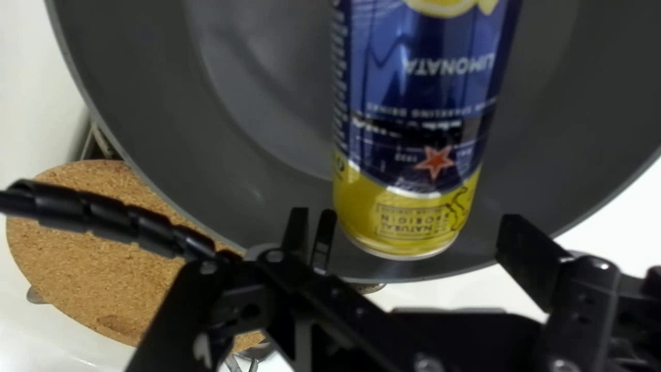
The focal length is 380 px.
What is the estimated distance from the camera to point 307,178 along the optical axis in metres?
0.19

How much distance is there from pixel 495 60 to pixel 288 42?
0.09 m

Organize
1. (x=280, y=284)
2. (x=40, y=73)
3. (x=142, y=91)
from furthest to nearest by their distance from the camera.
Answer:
(x=40, y=73)
(x=142, y=91)
(x=280, y=284)

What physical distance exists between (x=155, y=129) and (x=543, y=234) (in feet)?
0.51

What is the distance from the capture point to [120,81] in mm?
140

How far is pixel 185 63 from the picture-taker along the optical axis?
0.529ft

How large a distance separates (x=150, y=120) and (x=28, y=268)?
182 millimetres

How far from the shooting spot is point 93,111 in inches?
5.33

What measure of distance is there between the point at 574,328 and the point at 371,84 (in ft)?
0.25

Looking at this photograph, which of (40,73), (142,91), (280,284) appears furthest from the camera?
(40,73)

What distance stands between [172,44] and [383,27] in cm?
9.8

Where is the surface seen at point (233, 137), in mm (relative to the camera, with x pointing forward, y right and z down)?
(181, -47, -24)

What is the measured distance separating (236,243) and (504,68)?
4.95 inches

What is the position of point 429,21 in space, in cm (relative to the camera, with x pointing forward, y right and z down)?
(9.5, 2.4, -4.1)

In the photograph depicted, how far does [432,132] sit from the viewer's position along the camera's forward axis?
0.368 feet

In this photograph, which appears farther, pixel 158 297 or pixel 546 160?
pixel 158 297

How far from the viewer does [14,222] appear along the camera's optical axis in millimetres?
228

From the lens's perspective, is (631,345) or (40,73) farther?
(40,73)

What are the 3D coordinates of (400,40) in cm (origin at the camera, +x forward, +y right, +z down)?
(9.9, 1.8, -3.8)

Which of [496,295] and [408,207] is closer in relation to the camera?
[408,207]

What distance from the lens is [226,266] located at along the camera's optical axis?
11.3cm

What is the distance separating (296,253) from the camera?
126 millimetres

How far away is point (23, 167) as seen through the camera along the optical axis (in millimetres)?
258
